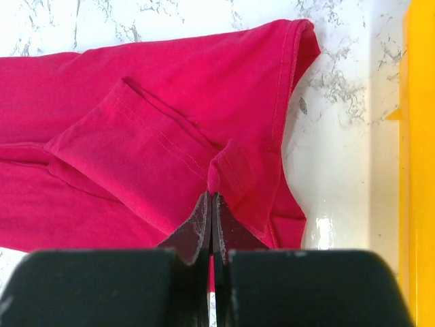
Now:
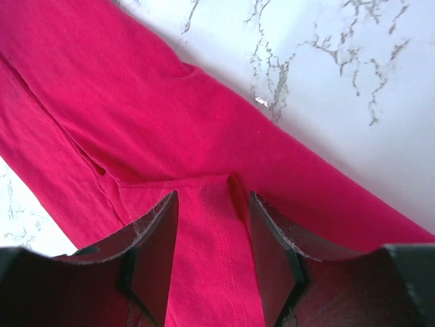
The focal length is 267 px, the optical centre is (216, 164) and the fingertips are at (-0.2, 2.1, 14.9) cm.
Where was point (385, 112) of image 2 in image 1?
[185, 15]
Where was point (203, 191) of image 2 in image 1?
[110, 97]
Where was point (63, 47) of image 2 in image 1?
out of view
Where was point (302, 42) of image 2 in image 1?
[135, 12]
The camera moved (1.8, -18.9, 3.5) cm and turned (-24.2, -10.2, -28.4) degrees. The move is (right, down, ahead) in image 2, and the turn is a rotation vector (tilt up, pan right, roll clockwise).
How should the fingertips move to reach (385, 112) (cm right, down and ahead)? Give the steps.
In image 1: (185, 15)
Lens distortion: small
With the camera's turn undone = (185, 15) rotated by (24.2, 10.2, 28.4) degrees = (377, -178)
Shift in y = -178 - 112 = -290 px
Pixels from centre = -178 - 164 = -342 px
Depth = (focal length * move down - pixels from centre * move ahead) / shift = (267 * (-18.9) - (-342) * 3.5) / (-290) = (-5046.3 - (-1197)) / (-290) = -3849.3 / (-290) = 13.3 cm
Right of the camera = (x - centre x) * depth / focal length = (385 - 216) * 13.3 / 267 = 8.4 cm
Down from the camera = (y - centre y) * depth / focal length = (112 - 164) * 13.3 / 267 = -2.6 cm
Offset = (right, down, depth) - fingertips = (8.4, -2.6, 13.3) - (-0.2, 2.1, 14.9) = (8.6, -4.7, -1.6) cm
Between the fingers? no
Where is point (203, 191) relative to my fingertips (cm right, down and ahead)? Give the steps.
In image 1: (110, 97)
Lens distortion: small
With the camera's turn undone = (110, 97) rotated by (24.2, 10.2, 28.4) degrees = (225, -80)
Shift in y = -80 - 191 = -271 px
Pixels from centre = -80 - 164 = -244 px
Depth = (focal length * move down - pixels from centre * move ahead) / shift = (267 * (-18.9) - (-244) * 3.5) / (-271) = (-5046.3 - (-854)) / (-271) = -4192.3 / (-271) = 15.5 cm
Right of the camera = (x - centre x) * depth / focal length = (203 - 216) * 15.5 / 267 = -0.8 cm
Down from the camera = (y - centre y) * depth / focal length = (191 - 164) * 15.5 / 267 = 1.6 cm
Offset = (right, down, depth) - fingertips = (-0.8, 1.6, 15.5) - (-0.2, 2.1, 14.9) = (-0.6, -0.5, 0.6) cm
Between the fingers? maybe
